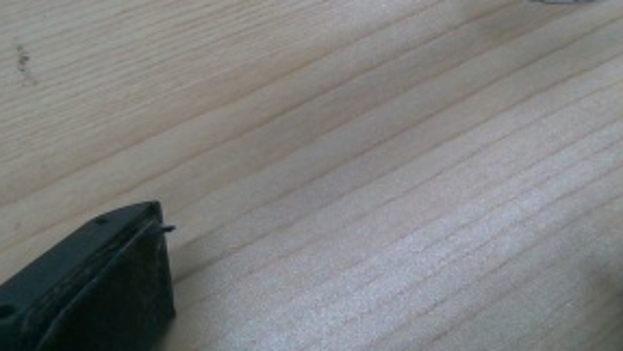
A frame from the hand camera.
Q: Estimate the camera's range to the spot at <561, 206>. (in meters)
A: 0.099m.
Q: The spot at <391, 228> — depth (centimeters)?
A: 10.0cm.
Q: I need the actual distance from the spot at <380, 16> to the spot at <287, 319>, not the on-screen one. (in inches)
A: 3.4in.
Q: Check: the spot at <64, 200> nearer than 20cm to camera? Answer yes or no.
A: Yes.
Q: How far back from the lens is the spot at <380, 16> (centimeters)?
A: 13.1cm.
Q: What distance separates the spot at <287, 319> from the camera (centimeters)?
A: 9.3cm.
